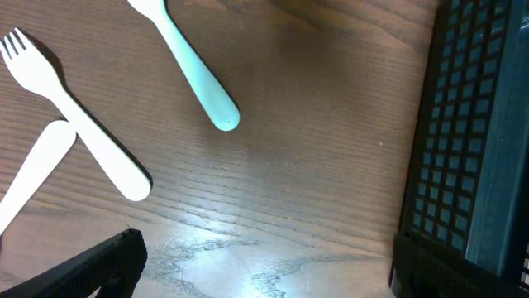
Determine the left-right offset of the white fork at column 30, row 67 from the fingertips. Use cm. 17.7 cm left
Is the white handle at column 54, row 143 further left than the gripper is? Yes
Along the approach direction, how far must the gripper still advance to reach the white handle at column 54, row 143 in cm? 11.7 cm
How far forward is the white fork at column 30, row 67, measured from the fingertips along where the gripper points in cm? 13.5 cm
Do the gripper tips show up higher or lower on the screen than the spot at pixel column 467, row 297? Higher
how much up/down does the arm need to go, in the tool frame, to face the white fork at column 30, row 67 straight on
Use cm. 4.0 cm up
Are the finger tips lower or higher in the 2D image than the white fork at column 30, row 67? Lower
